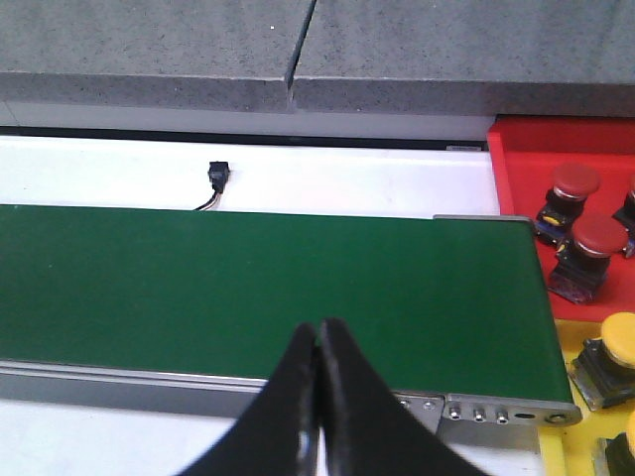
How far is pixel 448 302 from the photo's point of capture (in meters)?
0.344

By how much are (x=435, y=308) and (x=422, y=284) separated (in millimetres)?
22

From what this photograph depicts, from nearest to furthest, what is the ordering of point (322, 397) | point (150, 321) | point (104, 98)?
point (322, 397)
point (150, 321)
point (104, 98)

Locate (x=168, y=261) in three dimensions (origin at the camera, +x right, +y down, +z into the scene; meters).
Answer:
(-0.122, 0.027, 0.387)

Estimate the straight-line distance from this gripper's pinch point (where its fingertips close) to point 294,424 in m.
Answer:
0.045

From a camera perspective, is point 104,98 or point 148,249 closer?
point 148,249

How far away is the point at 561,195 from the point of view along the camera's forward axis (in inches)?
16.18

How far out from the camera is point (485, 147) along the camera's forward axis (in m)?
0.559

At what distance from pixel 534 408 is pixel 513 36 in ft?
1.320

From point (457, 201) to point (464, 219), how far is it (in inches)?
4.60

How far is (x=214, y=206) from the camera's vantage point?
522 mm

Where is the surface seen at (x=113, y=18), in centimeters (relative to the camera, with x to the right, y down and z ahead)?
(-26.4, -26.6, 62.3)

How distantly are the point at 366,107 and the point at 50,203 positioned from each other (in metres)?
0.364

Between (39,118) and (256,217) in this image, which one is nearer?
(256,217)

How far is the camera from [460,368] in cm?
31.2

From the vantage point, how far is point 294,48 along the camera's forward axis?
1.785ft

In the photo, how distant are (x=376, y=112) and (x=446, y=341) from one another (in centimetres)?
28.5

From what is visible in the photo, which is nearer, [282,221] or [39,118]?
[282,221]

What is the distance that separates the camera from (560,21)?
0.545 m

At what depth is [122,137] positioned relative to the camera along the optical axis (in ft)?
2.025

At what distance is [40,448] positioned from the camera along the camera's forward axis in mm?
365

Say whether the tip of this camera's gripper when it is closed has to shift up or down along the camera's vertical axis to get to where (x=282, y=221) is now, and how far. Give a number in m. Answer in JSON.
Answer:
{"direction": "up", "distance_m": 0.037}

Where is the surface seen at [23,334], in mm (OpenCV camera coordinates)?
(-213, 77, 350)

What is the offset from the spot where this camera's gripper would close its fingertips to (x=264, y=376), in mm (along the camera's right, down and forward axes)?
(-38, 66, 201)

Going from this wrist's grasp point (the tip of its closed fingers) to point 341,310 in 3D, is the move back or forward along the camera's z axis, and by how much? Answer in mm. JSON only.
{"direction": "forward", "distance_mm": 230}

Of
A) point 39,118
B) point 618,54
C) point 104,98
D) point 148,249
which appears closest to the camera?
point 148,249

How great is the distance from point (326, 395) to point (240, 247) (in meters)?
0.312
